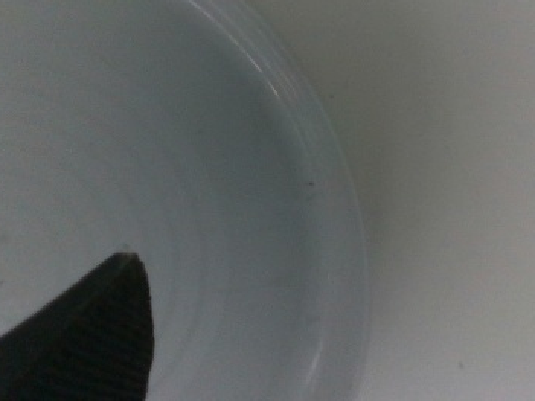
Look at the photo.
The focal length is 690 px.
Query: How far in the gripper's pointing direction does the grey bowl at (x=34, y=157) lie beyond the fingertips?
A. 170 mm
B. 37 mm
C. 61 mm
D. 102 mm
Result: C.
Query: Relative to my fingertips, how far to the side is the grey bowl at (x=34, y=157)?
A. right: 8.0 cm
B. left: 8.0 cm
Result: B.
